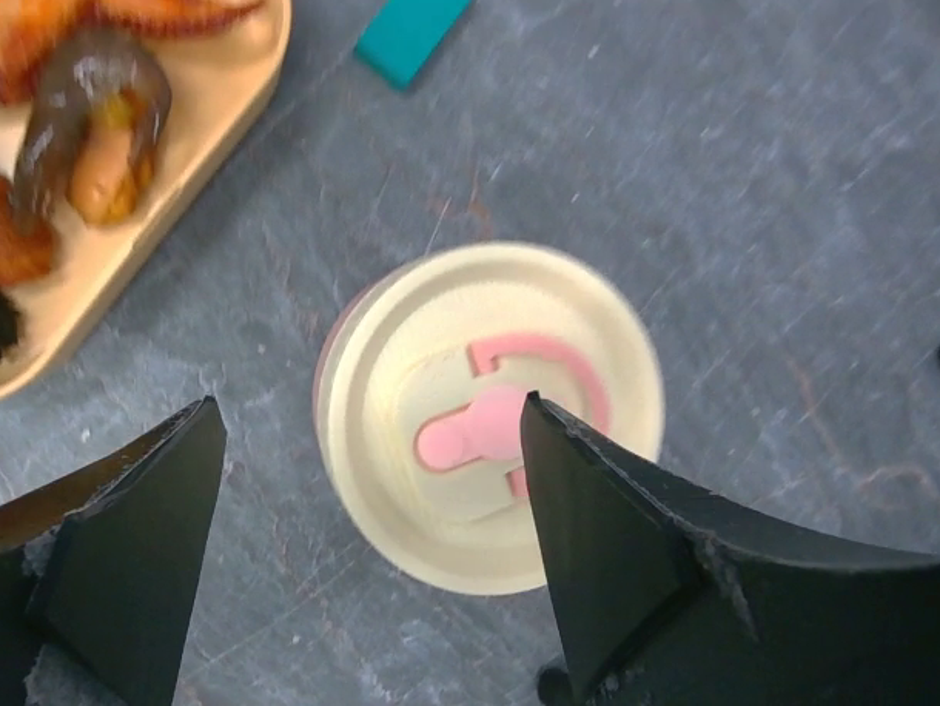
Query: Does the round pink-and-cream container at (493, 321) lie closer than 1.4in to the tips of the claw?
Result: nope
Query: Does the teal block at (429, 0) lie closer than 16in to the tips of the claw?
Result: yep
